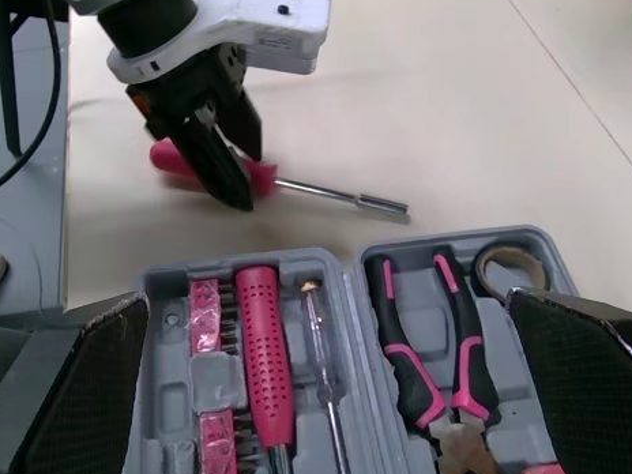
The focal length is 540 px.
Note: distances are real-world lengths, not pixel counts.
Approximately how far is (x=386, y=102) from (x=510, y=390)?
23.2 cm

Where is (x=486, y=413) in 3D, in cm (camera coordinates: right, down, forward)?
(8.4, 8.7, 26.2)

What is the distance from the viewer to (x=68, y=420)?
62 millimetres

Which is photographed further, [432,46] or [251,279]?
[432,46]

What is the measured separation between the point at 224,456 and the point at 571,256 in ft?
0.778

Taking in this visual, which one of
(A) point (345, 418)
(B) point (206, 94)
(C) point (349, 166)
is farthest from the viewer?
(C) point (349, 166)

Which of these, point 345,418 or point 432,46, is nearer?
point 345,418

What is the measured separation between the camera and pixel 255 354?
10.83 inches

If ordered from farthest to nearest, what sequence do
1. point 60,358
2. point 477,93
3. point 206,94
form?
1. point 477,93
2. point 206,94
3. point 60,358

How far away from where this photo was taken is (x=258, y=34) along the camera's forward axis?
271mm

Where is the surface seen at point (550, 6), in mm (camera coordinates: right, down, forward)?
(208, -205, 494)

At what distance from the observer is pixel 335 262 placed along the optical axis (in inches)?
12.12

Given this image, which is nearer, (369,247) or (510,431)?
(510,431)

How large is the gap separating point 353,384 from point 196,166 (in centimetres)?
15.5

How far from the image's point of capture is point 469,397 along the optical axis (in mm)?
264

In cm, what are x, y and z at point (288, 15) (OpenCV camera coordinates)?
(-1.4, -11.0, 26.9)

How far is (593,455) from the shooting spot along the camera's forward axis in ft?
0.254

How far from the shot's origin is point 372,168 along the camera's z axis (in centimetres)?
37.3

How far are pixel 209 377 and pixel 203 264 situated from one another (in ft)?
0.222

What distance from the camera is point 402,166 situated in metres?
0.375

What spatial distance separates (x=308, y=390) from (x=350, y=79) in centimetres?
25.5

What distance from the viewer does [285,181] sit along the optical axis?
0.360 metres

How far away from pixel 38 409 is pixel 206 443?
0.207 metres
